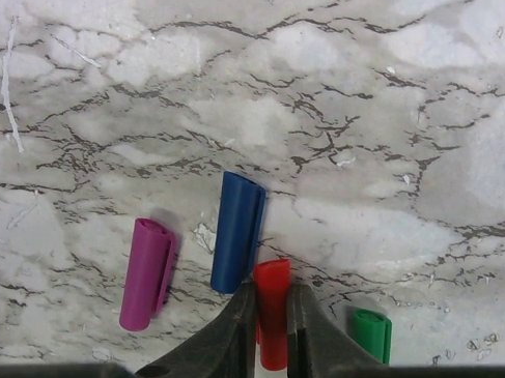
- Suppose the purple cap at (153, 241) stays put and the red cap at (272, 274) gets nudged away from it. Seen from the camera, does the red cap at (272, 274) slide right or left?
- Right
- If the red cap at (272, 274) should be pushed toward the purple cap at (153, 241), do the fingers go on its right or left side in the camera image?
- Right
